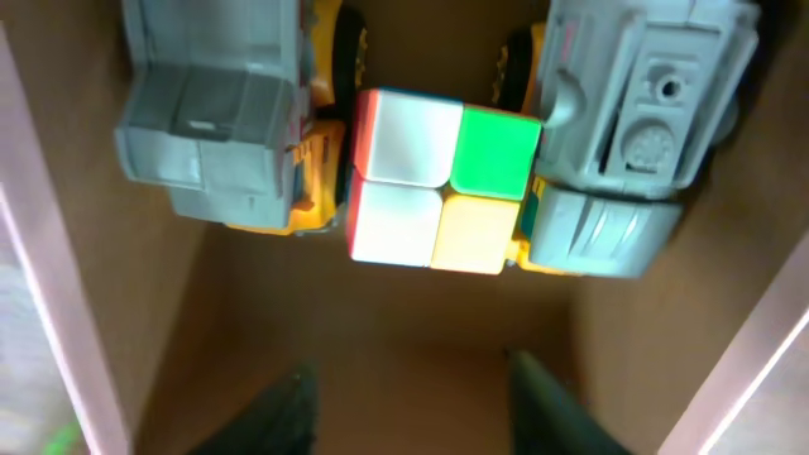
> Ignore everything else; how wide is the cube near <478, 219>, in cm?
2.3
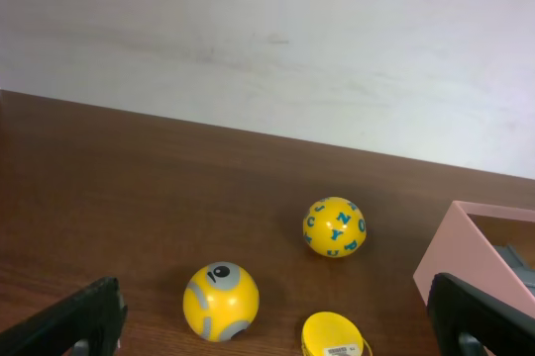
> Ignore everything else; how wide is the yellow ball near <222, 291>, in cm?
5.6
